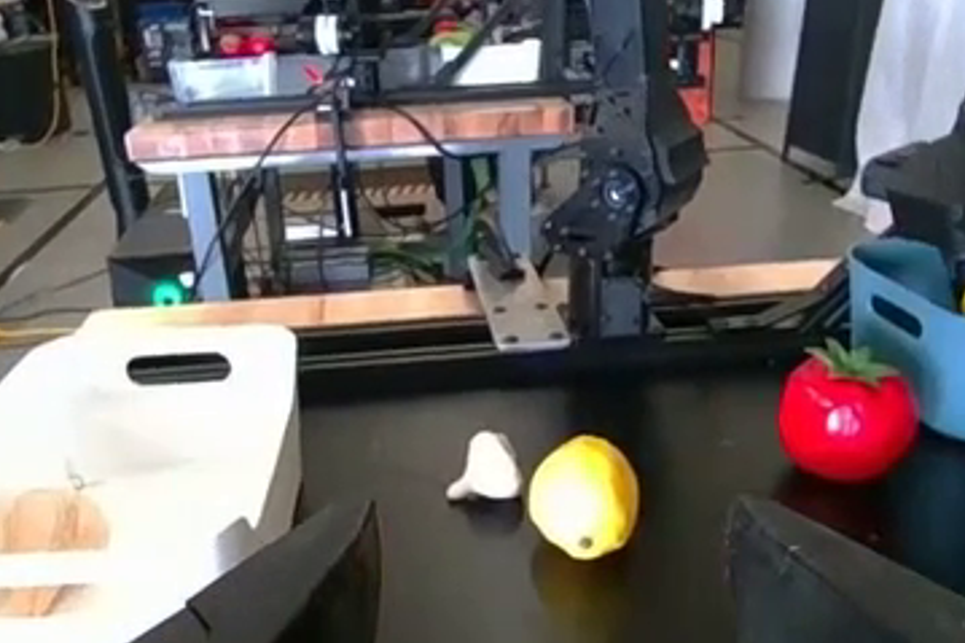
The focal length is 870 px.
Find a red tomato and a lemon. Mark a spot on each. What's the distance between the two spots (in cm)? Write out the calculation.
Red tomato: at (845, 410), depth ~ 43.6 cm
Lemon: at (581, 493), depth ~ 39.9 cm
Offset in the image plane ~ 14.2 cm
Depth offset = 43.6 - 39.9 = 3.7 cm
Total distance = sqrt(offset in the image plane**2 + depth offset**2) = sqrt(14.2**2 + 3.7**2) = 14.7 cm
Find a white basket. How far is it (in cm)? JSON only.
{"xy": [176, 450], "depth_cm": 48.8}
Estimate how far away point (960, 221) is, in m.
0.41
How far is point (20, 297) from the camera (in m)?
3.22
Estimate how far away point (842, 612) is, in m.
0.08
